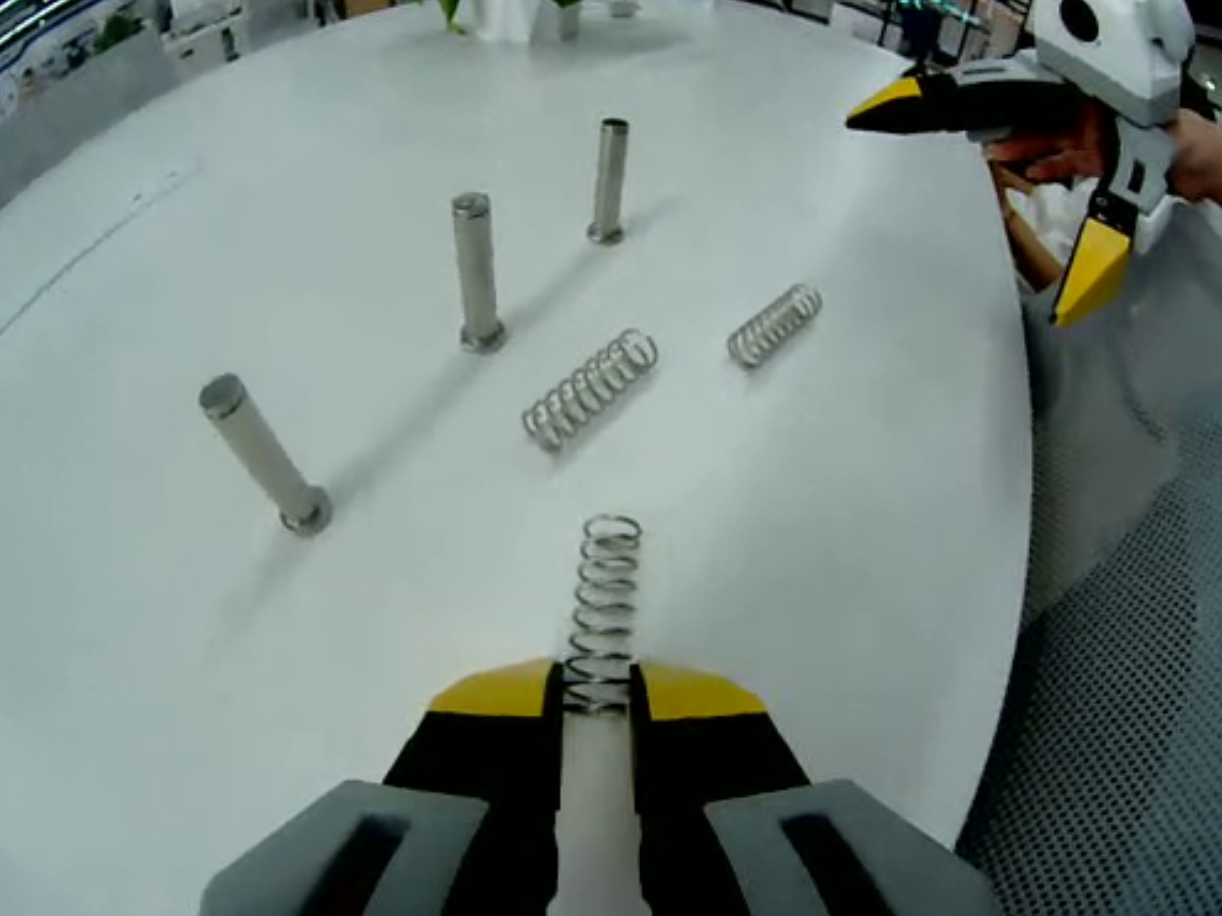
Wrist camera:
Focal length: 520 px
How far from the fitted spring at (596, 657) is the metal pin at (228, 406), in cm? 10.9 cm
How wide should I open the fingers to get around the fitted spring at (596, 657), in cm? 1.6 cm
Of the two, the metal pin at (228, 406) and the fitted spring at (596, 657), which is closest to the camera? the metal pin
